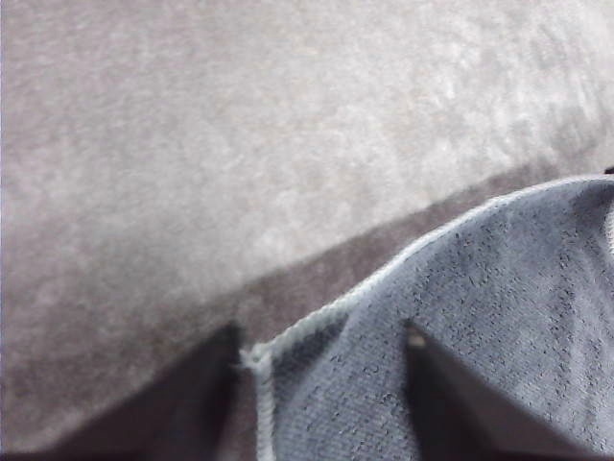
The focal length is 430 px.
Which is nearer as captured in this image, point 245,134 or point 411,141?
point 245,134

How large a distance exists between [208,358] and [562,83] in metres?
0.277

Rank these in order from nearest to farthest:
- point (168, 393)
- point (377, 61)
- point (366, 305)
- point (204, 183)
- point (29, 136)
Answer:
1. point (168, 393)
2. point (29, 136)
3. point (204, 183)
4. point (366, 305)
5. point (377, 61)

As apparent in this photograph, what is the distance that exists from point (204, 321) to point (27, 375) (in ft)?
0.143

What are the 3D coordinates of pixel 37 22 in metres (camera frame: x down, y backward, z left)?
(-0.056, -0.118, 0.076)

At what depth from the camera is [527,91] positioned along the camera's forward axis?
249 millimetres

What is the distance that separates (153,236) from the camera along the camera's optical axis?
124mm

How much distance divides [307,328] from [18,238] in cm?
7.7

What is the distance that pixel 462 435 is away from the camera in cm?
8.0

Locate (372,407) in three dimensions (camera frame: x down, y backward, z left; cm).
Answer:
(6.2, -15.3, -1.9)

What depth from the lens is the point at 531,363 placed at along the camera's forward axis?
20.5 centimetres

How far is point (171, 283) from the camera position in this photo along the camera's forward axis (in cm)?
12.4

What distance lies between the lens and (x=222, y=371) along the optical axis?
0.331 ft

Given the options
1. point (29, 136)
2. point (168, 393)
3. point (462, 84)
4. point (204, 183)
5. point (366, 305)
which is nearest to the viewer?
point (168, 393)

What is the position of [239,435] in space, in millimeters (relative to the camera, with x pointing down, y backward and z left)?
(59, -126, 23)

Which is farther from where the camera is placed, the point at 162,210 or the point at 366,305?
the point at 366,305

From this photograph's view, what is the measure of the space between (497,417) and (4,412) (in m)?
0.106

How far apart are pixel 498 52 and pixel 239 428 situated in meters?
0.227

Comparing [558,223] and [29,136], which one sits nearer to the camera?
[29,136]

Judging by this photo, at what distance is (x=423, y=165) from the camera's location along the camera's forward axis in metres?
0.191

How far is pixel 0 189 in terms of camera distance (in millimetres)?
107

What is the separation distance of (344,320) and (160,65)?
9.9 centimetres

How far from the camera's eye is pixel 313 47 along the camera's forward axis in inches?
6.66
